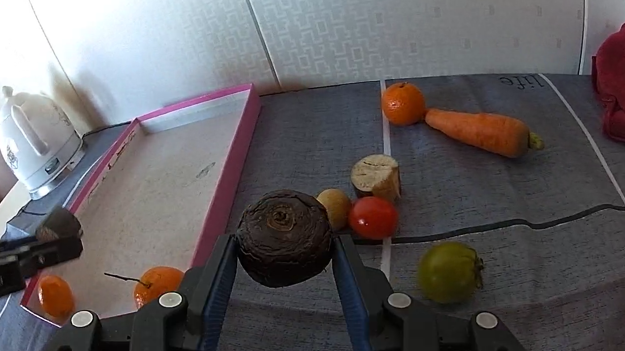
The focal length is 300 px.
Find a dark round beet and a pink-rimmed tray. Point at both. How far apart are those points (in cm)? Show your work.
Dark round beet: at (283, 234), depth ≈ 11.3 cm
Pink-rimmed tray: at (155, 203), depth ≈ 27.4 cm
Gap in the image plane ≈ 12.5 cm
Depth gap = 27.4 - 11.3 = 16.1 cm
Total distance = sqrt(gap in the image plane^2 + depth gap^2) = sqrt(12.5^2 + 16.1^2) = 20.4 cm
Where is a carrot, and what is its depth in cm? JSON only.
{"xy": [507, 136], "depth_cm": 17.1}
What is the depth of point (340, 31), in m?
0.296
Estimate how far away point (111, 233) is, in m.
0.258
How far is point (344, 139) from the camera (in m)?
0.261
